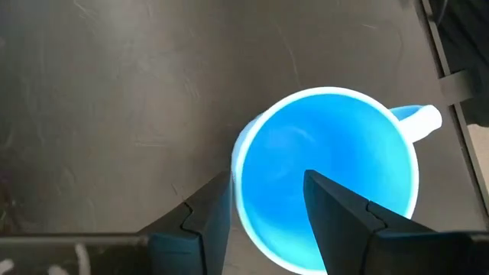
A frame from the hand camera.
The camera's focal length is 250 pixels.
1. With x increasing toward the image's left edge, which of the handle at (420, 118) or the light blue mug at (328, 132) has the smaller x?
The handle.
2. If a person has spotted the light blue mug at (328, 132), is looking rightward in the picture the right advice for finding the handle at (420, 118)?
Yes.
